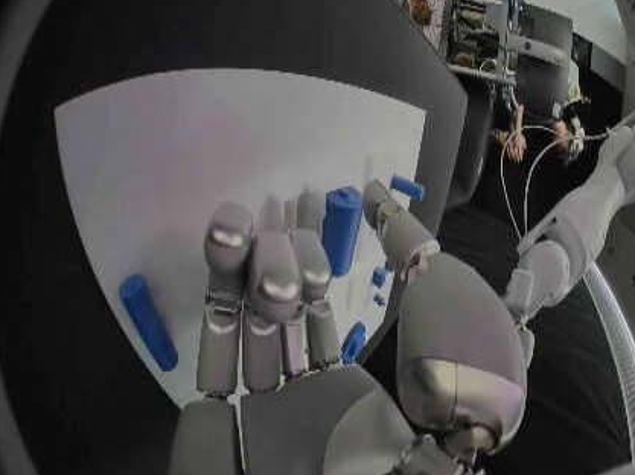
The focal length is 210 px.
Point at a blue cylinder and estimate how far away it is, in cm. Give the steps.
Location: (341, 219)
Opposite edges: (324, 229), (357, 233)
Size in the image = sqrt((357 - 324)^2 + (233 - 229)^2) = 33 px
True size ≈ 2.6 cm
Depth = focal length * true size / size in the image = 210 * 2.6 / 33 = 16.5 cm
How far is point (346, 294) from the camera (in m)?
0.276
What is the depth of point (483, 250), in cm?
178.7
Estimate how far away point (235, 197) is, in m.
0.112
